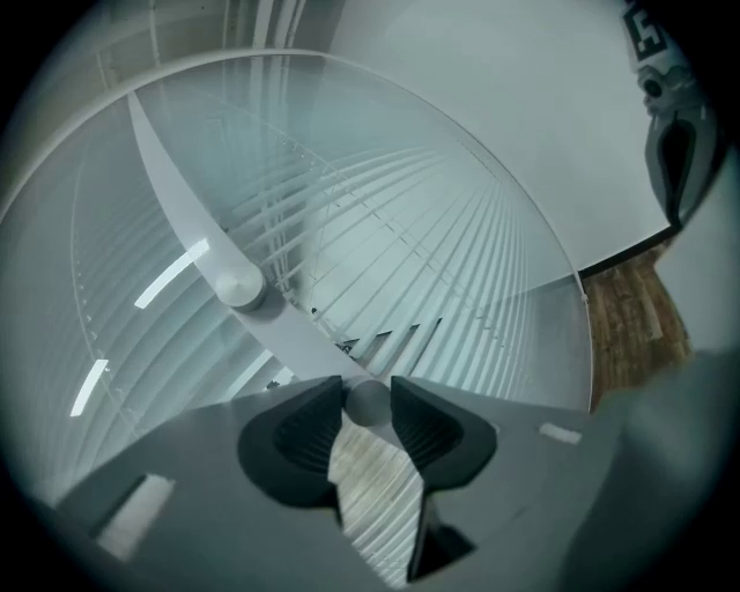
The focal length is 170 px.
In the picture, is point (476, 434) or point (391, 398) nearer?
point (476, 434)

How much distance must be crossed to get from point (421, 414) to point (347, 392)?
0.052 metres

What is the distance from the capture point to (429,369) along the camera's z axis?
0.164 metres

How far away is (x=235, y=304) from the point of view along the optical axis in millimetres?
79

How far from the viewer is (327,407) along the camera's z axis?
0.288ft

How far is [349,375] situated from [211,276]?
0.107m

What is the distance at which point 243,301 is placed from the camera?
0.080 meters

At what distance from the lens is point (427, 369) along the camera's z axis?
6.38 inches

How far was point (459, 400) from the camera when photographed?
0.215ft

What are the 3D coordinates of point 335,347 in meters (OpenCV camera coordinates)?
(-0.021, 0.033, 0.103)

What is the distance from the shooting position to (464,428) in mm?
46

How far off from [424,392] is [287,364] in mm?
77

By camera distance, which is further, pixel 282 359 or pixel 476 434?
pixel 282 359

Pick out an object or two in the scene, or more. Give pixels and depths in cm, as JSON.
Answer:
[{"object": "small round control knob", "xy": [367, 401], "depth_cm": 10.6}]

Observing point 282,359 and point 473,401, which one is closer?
point 473,401

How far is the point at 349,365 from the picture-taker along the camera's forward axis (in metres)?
0.102

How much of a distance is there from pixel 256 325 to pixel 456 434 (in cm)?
11.0

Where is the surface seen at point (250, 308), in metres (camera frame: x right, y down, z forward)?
(-0.067, 0.008, 0.086)
